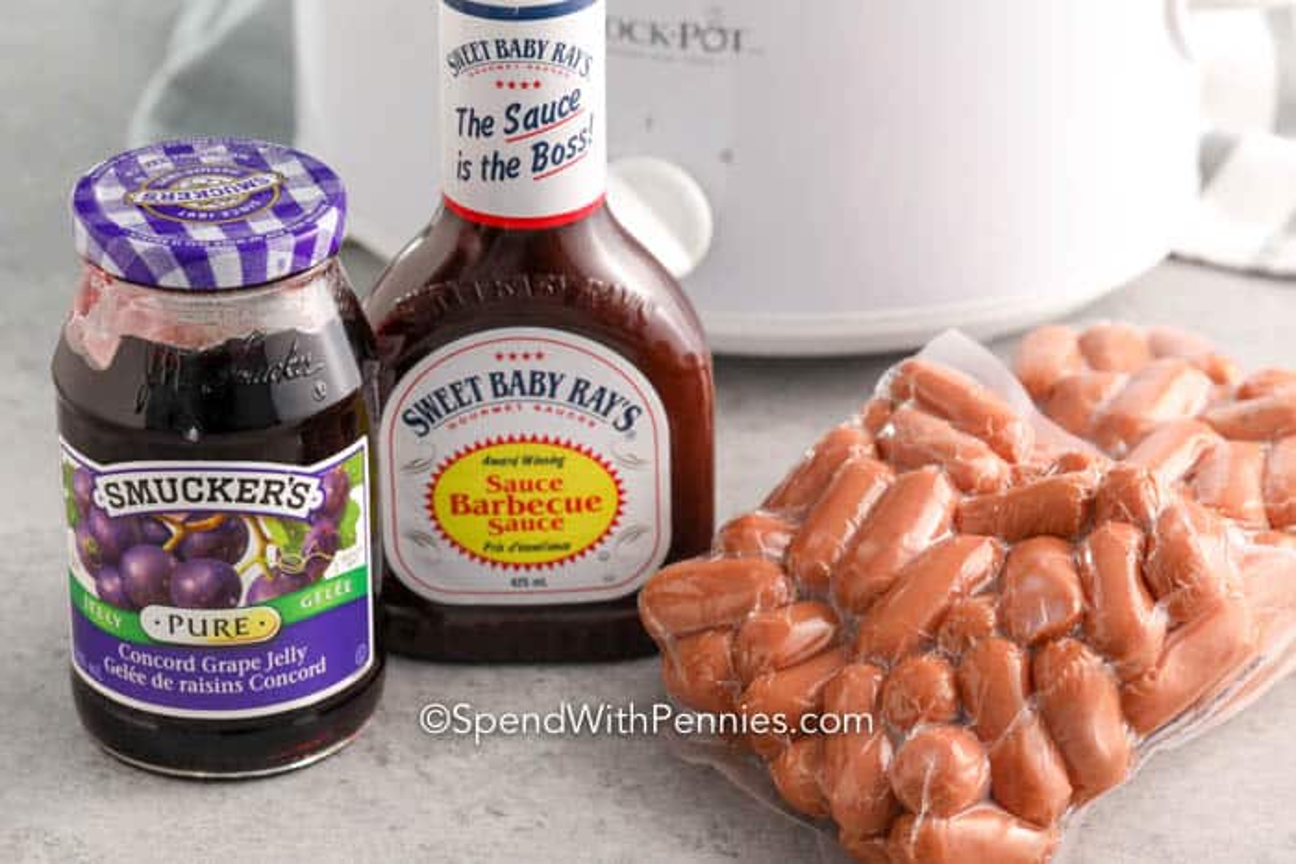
### how long is the purple checkered lid located at (208, 213)
approx. 2.4 inches

### hmm, the glass jar located at (221, 461) or the red and yellow label located at (526, 502), which one is actually larger
the glass jar

### Find the depth of the smucker's label located at (219, 583).
approx. 32.4 inches

### How wide is the cocktail sausage located at (858, 755) where the fingers would close on it?
approx. 0.6 inches

### Can you estimate how wide the smucker's label located at (219, 583) actually is?
approx. 2.8 inches

### check: width of the glass jar located at (221, 461) < 2.1 inches? Write 1 for yes and 0 for no.
0

